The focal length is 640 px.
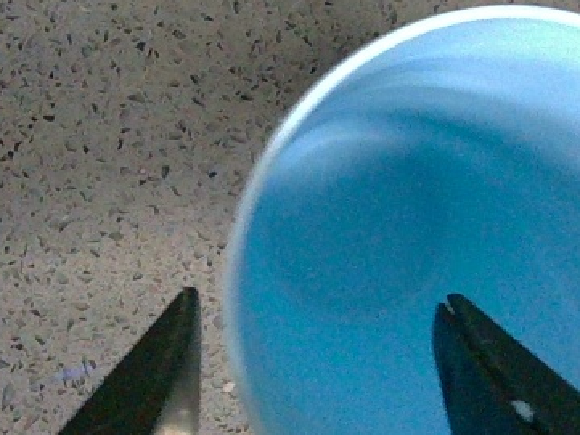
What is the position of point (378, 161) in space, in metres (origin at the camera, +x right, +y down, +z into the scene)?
(0.023, -0.015, 0.169)

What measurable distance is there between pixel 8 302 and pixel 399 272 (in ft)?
0.331

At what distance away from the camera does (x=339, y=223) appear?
0.170 meters

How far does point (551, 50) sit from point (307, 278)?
0.295 ft

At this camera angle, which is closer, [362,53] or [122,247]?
[362,53]

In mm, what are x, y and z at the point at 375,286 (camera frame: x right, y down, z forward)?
(22, 18, 171)

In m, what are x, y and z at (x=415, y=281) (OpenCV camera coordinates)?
(0.033, 0.017, 0.172)

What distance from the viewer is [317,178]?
16.8 centimetres

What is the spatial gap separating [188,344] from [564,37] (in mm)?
68

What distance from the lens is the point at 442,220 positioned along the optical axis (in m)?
0.171

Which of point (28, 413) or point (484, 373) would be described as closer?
point (484, 373)

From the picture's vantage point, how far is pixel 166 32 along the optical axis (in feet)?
0.536

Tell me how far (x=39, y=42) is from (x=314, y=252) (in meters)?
0.089

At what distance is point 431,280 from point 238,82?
2.86 inches

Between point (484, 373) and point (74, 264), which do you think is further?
point (74, 264)

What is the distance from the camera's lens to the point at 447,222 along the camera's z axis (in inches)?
6.70

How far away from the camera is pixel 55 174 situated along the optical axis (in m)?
0.161

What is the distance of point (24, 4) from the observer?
0.158m

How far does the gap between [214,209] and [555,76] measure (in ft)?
0.298

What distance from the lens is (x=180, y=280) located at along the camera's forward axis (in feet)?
0.545

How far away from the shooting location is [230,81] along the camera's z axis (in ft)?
0.545
